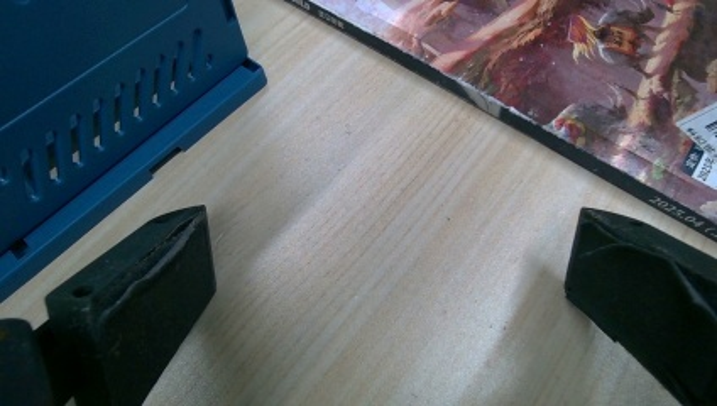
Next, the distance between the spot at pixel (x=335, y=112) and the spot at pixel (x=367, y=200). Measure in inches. 1.3 in.
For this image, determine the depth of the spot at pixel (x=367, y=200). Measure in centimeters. 10.5 cm.
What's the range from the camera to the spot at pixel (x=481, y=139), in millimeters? 114 mm.
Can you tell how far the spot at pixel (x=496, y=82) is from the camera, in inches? 4.6 in.
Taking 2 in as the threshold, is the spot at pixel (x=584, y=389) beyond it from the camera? Yes.
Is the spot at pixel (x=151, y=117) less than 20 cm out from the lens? Yes.
